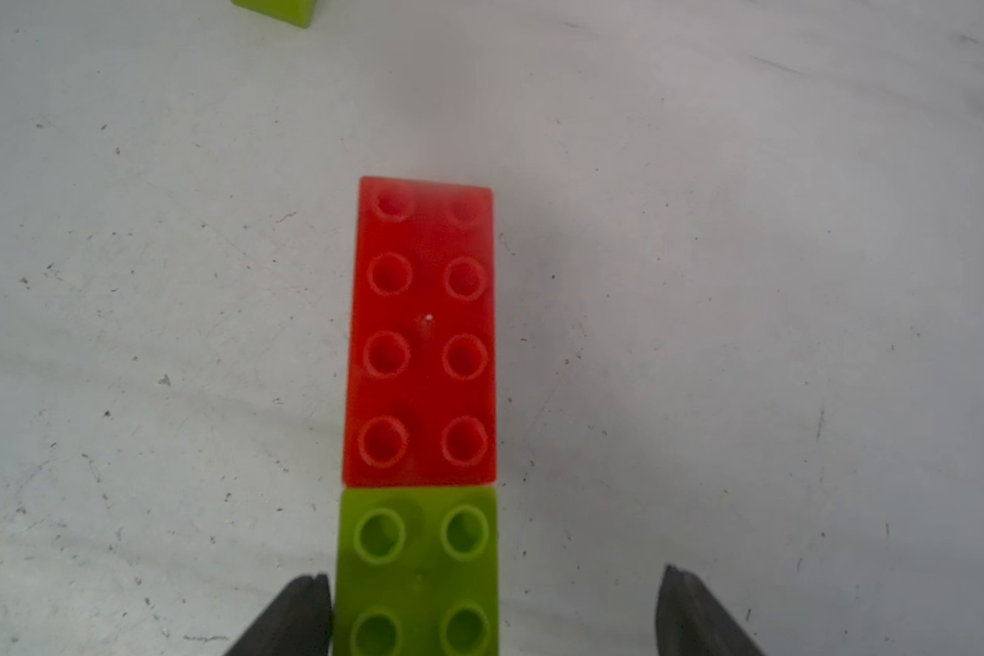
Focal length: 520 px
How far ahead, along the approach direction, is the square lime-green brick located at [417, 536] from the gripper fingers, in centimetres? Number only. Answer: 0.6
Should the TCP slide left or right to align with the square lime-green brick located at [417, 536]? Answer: left
